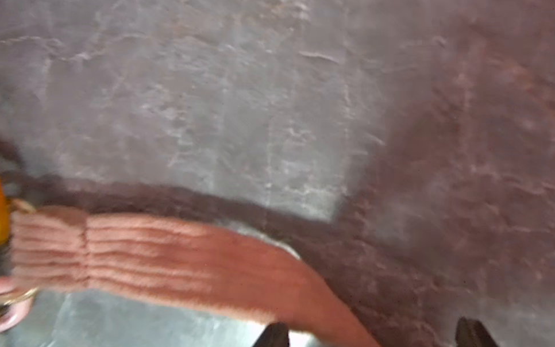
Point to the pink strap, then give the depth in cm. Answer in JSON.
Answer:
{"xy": [182, 259], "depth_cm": 12.3}

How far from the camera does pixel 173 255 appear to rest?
12.4 cm

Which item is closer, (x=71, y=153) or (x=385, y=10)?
(x=385, y=10)

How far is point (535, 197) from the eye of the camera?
90mm

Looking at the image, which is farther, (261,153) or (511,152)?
(261,153)

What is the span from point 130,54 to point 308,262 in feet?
0.255

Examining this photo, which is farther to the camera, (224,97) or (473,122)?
(224,97)

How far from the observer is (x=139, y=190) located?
0.135 m

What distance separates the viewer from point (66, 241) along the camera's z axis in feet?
0.453

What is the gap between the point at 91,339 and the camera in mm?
158

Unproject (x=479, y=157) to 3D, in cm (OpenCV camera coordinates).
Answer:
(5.3, -0.4, 9.3)

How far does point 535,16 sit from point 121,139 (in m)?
0.123

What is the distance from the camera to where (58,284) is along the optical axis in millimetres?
142

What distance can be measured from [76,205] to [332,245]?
0.085 m

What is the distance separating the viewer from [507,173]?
0.091 meters

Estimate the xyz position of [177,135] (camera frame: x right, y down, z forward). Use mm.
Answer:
(-28, -11, 125)

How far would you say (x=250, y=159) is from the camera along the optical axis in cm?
11.8

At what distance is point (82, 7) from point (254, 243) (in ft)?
0.271
